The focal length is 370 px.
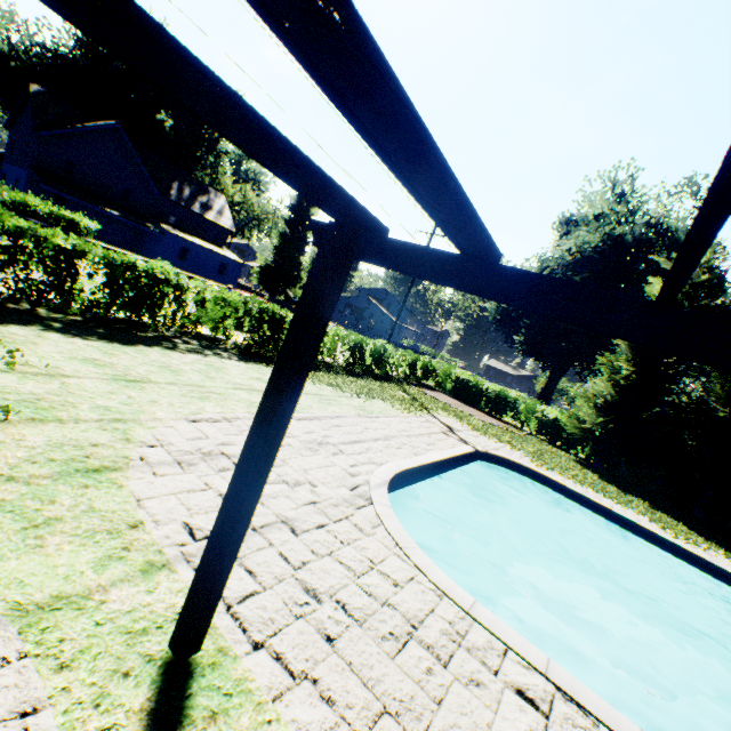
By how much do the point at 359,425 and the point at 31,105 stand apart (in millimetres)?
45346

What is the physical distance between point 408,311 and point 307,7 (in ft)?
260

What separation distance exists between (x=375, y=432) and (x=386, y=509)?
13.0ft

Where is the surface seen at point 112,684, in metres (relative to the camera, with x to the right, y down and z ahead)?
(-1.51, 1.91, 2.19)

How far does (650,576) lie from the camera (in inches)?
428

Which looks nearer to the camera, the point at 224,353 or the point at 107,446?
the point at 107,446

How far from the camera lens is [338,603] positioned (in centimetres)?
347

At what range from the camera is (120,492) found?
12.3 ft

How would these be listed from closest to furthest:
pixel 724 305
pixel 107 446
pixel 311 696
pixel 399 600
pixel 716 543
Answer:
1. pixel 311 696
2. pixel 399 600
3. pixel 107 446
4. pixel 716 543
5. pixel 724 305

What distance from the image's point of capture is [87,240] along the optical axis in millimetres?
21484

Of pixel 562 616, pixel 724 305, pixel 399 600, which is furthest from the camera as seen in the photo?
pixel 724 305

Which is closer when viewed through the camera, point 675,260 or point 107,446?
point 675,260

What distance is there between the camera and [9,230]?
24.0 ft

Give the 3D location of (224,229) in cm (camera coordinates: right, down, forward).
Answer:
(-1866, -1805, 4834)

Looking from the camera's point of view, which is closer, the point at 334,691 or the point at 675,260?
the point at 675,260

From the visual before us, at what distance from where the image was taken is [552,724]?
10.2 feet

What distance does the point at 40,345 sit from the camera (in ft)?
21.2

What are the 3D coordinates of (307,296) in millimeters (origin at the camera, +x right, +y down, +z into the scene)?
(-347, -416, 2201)

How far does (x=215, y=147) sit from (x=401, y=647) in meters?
64.8

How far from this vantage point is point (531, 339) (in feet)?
116

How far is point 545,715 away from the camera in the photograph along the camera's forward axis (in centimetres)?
318

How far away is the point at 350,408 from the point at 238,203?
57.9 m

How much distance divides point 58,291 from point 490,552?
1413 centimetres
